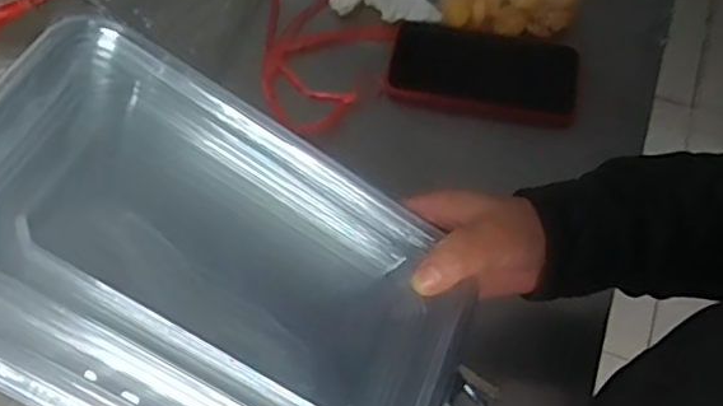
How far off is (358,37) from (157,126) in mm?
346

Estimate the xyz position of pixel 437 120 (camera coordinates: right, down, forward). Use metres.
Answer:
(0.065, -0.071, 0.618)

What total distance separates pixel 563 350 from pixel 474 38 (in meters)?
0.275

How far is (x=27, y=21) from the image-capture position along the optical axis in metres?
0.642

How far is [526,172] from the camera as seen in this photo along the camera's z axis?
60.4cm

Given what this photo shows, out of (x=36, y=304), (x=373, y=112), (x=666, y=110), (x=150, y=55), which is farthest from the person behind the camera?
(x=666, y=110)

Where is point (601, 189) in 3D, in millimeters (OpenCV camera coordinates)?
(133, -8, 396)

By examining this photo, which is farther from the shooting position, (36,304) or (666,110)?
(666,110)

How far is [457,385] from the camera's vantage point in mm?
506

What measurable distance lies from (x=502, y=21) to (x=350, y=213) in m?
0.329

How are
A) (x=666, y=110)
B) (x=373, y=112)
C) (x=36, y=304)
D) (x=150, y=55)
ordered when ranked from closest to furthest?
(x=36, y=304), (x=150, y=55), (x=373, y=112), (x=666, y=110)

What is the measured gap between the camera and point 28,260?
280mm

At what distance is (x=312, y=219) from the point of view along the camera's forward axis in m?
0.358

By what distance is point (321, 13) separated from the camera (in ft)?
2.143

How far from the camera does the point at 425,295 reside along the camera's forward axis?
0.354 m

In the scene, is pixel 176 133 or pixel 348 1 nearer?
pixel 176 133

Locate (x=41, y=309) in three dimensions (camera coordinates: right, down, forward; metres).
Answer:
(-0.124, 0.042, 0.277)

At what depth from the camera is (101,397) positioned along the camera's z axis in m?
0.283

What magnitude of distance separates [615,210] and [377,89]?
27.5cm

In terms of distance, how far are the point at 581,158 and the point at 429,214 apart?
257mm

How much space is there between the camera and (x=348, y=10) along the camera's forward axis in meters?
0.643

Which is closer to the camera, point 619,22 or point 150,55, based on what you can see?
point 150,55

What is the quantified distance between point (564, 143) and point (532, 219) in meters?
0.247
